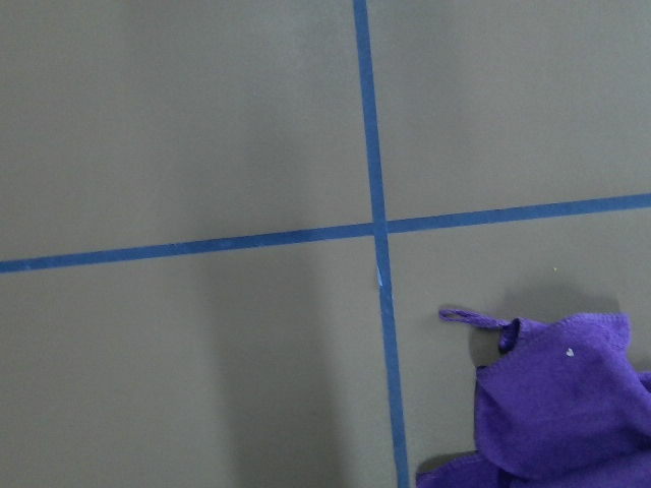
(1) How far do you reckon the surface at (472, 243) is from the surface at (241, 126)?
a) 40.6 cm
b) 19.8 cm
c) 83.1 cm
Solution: b
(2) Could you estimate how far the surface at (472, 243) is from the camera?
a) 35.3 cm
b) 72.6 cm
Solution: a
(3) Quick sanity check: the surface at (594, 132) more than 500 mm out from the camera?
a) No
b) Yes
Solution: a
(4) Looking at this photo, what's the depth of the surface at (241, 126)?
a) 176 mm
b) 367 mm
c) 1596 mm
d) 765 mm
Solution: b
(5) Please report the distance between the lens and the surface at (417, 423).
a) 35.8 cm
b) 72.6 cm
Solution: a
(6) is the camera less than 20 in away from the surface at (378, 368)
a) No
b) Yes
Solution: b
